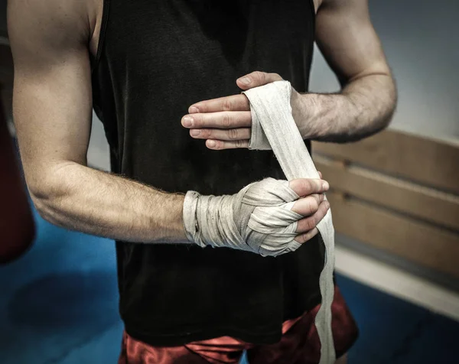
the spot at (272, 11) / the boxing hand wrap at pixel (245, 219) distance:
11.9 inches
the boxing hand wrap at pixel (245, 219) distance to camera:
35.5 inches
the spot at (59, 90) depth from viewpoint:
36.4 inches
